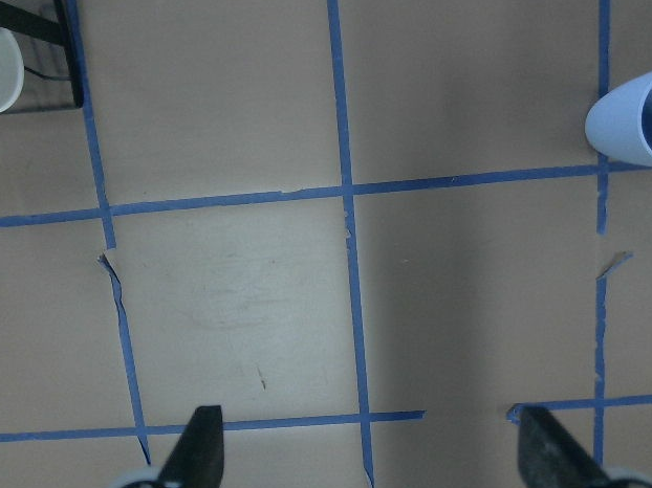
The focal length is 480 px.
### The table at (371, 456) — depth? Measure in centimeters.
~52.1 cm

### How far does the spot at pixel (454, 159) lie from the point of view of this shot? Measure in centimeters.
~45.7 cm

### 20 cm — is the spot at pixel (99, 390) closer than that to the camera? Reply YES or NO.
NO

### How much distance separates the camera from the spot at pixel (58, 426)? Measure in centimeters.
~53.5 cm

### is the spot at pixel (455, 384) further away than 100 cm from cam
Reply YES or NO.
NO

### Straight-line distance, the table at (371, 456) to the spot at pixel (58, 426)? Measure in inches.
~13.5 in

